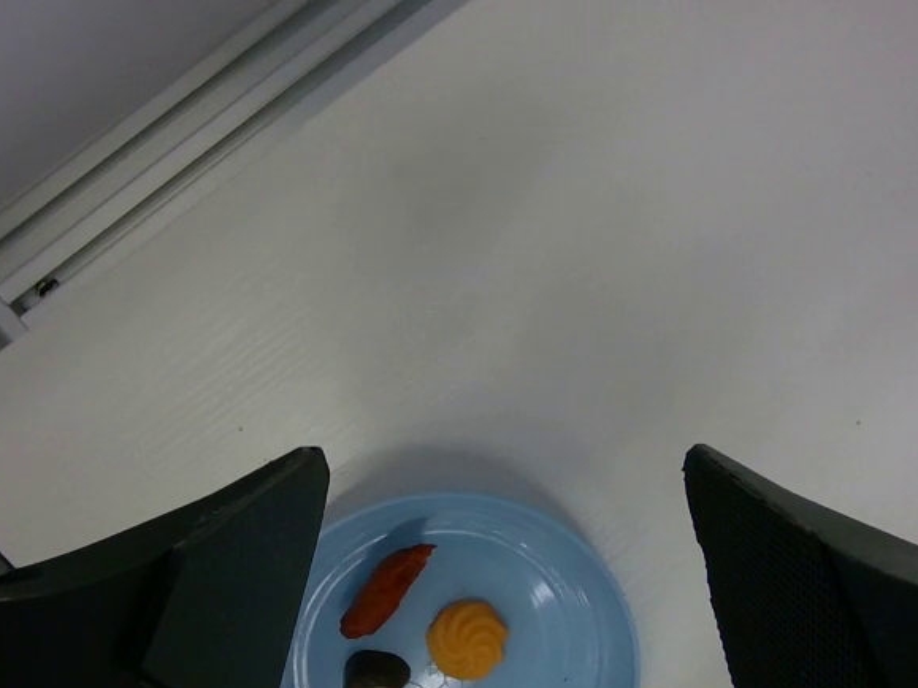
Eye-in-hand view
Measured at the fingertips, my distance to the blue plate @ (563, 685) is 9 inches.
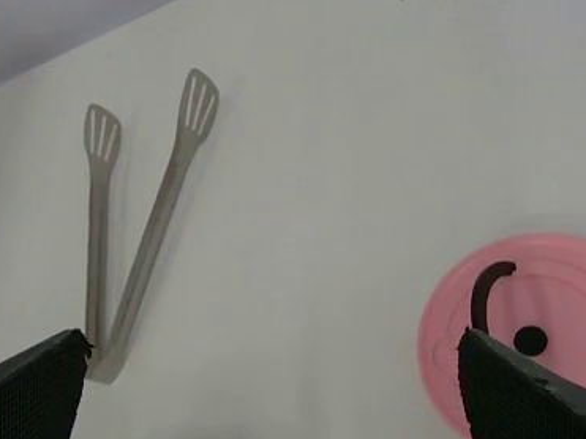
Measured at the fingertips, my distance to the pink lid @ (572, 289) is 9 inches.
